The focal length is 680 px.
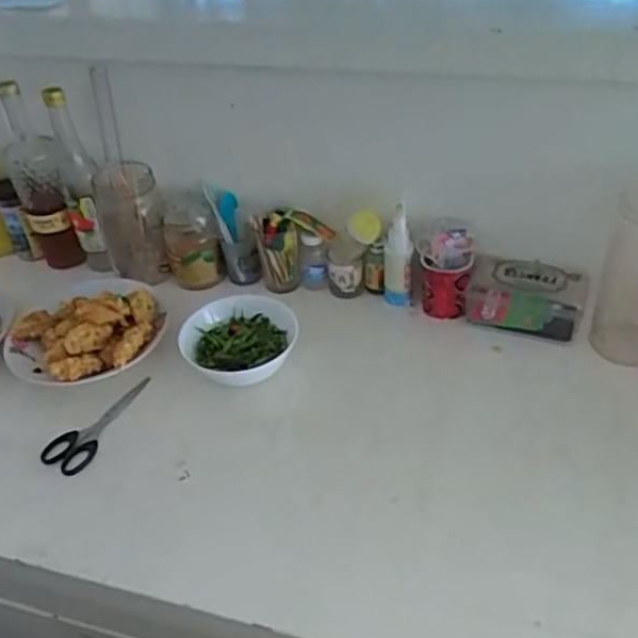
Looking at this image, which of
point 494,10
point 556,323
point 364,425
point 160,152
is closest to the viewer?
point 364,425

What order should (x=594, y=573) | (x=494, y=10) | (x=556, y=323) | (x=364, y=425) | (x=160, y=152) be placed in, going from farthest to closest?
1. (x=160, y=152)
2. (x=494, y=10)
3. (x=556, y=323)
4. (x=364, y=425)
5. (x=594, y=573)

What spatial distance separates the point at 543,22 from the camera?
36.61 inches

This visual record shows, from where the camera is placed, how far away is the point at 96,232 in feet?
3.362

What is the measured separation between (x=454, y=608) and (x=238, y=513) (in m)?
0.231

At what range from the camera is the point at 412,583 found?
0.631 m

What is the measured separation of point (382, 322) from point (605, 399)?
30.4 cm

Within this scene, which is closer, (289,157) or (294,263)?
(294,263)

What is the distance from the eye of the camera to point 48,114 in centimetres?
93.8

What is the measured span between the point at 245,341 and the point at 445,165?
46.7 cm

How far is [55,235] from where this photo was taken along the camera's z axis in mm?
1056

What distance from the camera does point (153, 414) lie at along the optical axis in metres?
0.824

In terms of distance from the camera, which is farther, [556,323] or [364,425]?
[556,323]

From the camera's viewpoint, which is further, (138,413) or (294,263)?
(294,263)

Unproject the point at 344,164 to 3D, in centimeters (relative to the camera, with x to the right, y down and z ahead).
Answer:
(4.3, -25.8, 112.2)

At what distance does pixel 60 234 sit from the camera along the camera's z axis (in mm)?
1051

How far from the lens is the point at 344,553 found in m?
0.662

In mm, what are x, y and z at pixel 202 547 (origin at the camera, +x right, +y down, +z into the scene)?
(-114, 224, 673)

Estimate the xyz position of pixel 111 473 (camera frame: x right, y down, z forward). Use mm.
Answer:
(-230, 171, 760)

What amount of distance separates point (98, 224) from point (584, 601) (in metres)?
0.801

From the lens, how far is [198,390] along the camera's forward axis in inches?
34.00

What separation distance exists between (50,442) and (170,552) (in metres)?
0.221

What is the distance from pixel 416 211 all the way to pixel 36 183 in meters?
0.613
